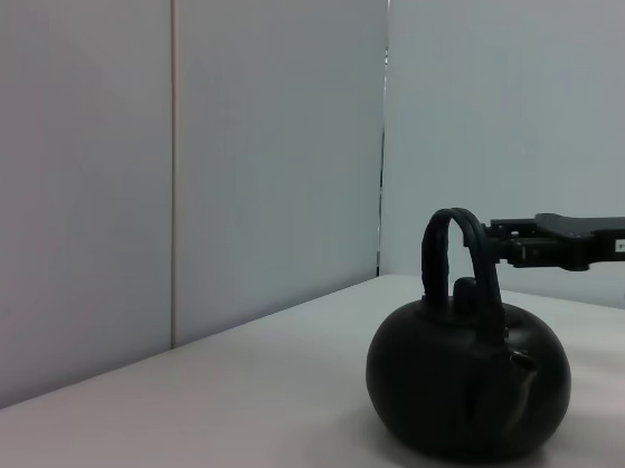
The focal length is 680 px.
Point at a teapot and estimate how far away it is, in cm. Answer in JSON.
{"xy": [467, 375], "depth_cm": 40.0}
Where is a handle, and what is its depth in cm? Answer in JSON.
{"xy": [485, 296], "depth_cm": 40.7}
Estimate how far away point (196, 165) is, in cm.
63.6
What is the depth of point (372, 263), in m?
0.963
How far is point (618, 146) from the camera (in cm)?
81.7
